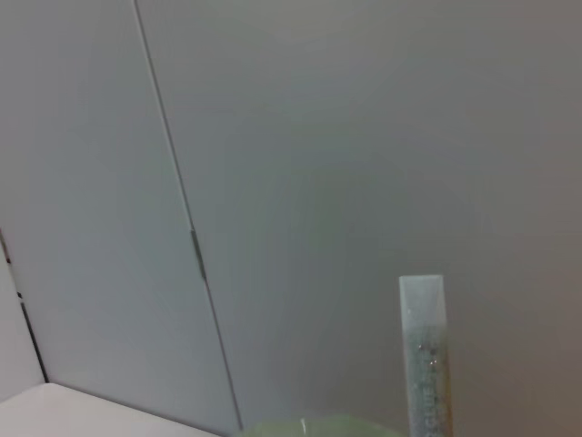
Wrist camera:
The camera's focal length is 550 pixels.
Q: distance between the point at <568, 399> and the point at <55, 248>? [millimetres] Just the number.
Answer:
567
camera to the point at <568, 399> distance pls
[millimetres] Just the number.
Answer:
322
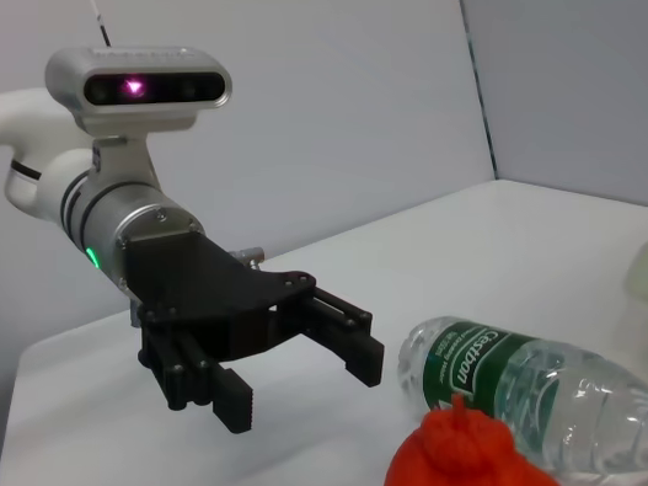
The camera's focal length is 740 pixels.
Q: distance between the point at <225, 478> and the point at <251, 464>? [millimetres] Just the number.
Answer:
18
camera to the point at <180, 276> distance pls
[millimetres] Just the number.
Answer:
354
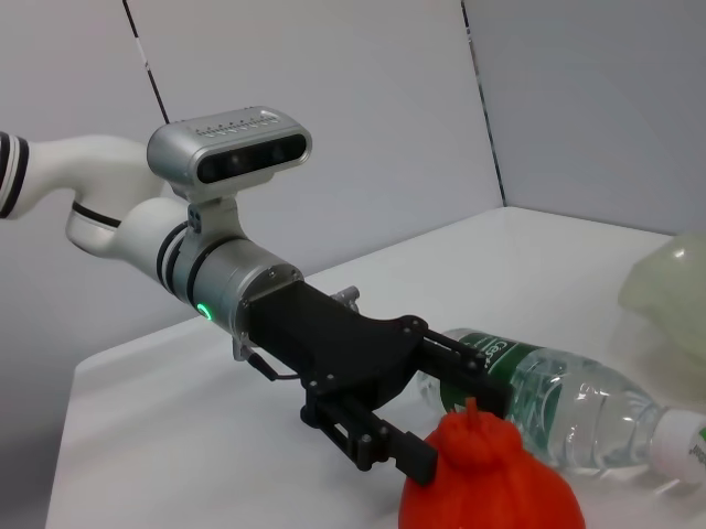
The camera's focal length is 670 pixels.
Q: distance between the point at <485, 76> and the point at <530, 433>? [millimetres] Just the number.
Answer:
622
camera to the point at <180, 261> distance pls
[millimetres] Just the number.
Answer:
423
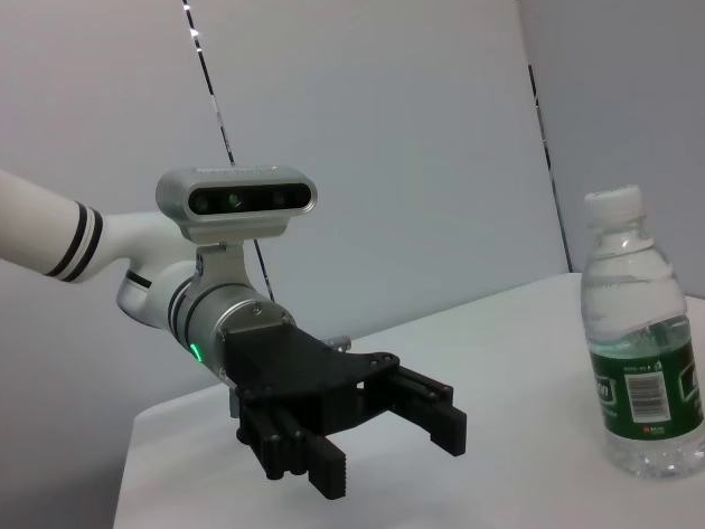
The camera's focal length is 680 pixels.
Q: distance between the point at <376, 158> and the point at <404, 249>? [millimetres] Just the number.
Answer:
125
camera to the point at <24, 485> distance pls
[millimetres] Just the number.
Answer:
817
